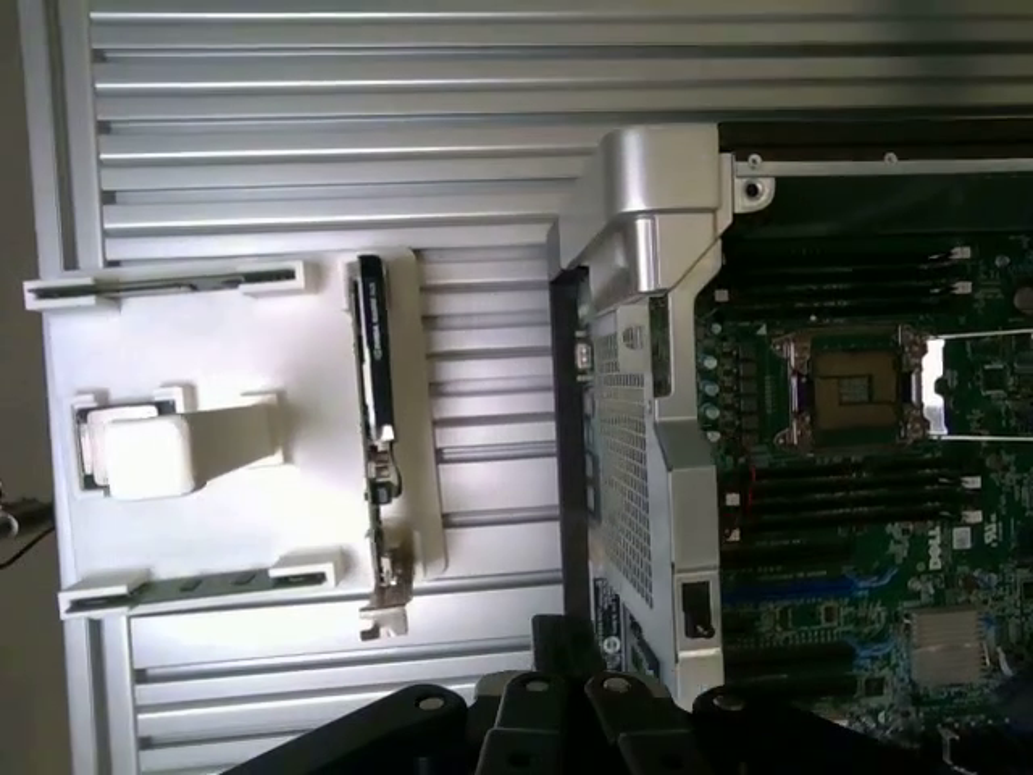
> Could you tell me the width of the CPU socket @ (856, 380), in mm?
Approx. 80 millimeters
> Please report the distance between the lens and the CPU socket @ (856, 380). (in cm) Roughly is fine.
Approx. 38 centimeters
